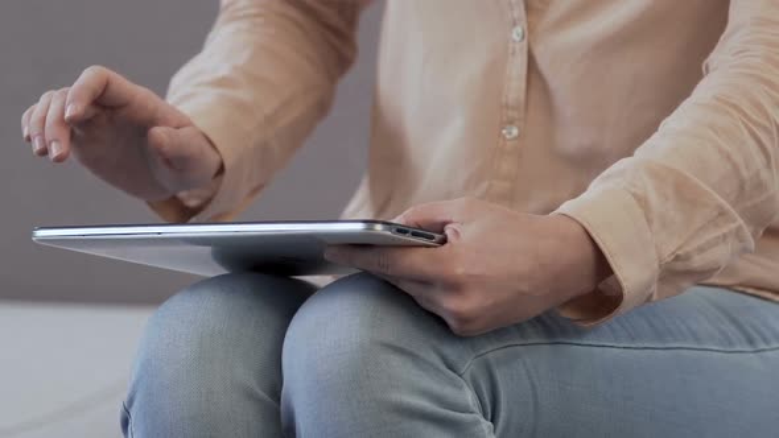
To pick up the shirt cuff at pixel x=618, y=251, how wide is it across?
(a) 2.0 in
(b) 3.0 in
(b)
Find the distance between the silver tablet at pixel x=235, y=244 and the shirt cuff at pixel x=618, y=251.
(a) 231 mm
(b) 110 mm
(a)
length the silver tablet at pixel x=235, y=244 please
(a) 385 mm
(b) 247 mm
(b)
